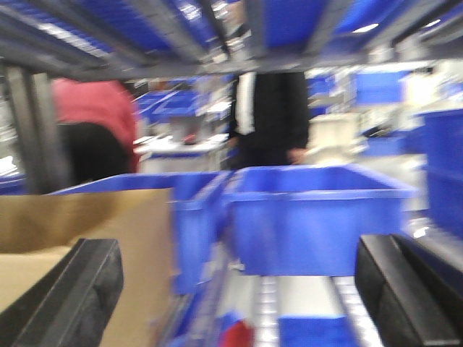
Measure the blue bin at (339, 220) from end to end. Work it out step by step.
Actual span ~ 32.3 cm
Endpoints: (231, 220), (404, 220)
Span in the image = 404 - 231 = 173 px
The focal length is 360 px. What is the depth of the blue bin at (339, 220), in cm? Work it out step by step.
Distance from the camera = focal length * actual span / span in the image = 360 * 32.3 / 173 = 67.2 cm
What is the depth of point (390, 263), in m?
0.102
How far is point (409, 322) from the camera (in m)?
0.083
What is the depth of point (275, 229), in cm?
70.4
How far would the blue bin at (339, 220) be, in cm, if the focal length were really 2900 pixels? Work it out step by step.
Distance from the camera = focal length * actual span / span in the image = 2900 * 32.3 / 173 = 541.4 cm
